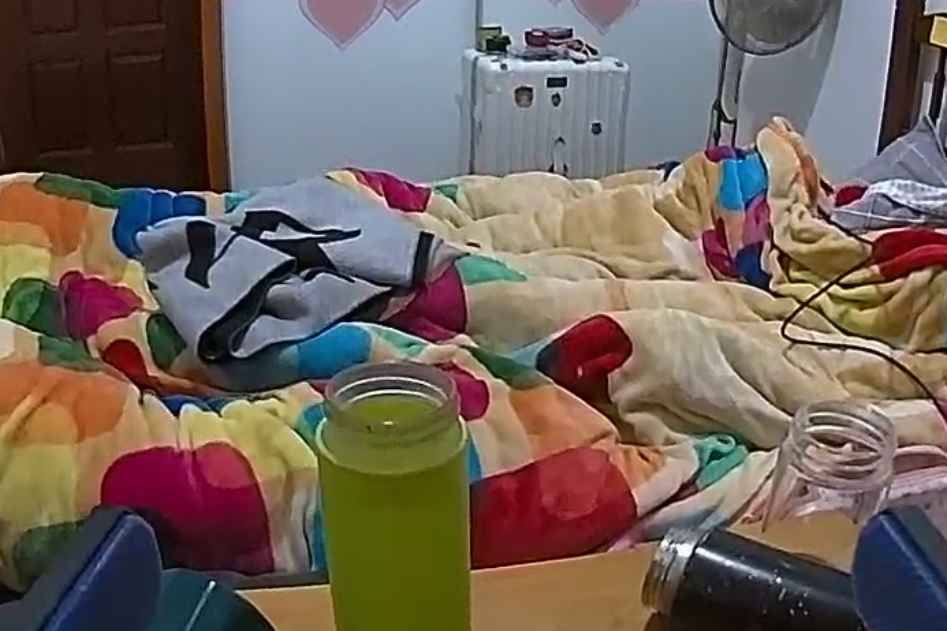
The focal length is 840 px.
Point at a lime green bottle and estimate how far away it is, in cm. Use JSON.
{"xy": [390, 437], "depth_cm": 30.9}
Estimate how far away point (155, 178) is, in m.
2.714
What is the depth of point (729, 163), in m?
1.201
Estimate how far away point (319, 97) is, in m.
2.208
